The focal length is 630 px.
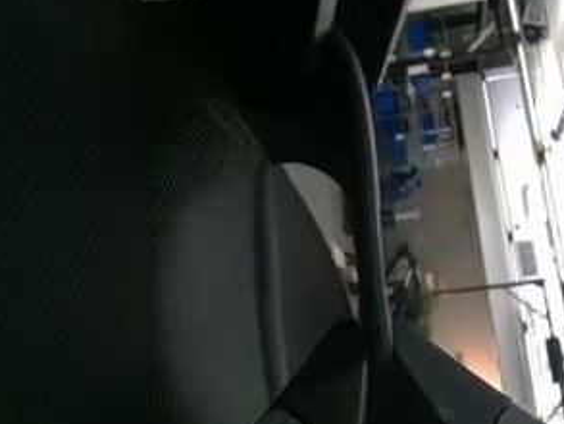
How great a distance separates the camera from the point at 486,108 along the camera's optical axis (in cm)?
441.0

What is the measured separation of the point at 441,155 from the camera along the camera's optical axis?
4393 millimetres

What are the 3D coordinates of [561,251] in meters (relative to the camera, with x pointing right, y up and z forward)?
(1.976, -0.277, 4.298)

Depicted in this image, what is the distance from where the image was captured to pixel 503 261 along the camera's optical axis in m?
4.252

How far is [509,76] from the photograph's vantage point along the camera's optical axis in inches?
174.40

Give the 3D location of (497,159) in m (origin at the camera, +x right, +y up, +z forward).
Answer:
(1.527, 0.374, 4.364)

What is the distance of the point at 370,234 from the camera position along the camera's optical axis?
10.1 cm

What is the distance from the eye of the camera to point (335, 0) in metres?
0.114

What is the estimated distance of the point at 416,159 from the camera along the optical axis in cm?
438.5

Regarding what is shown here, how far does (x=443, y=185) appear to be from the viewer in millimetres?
4349

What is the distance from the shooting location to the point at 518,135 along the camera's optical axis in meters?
4.396

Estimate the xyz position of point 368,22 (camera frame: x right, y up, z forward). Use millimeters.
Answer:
(16, 34, 114)
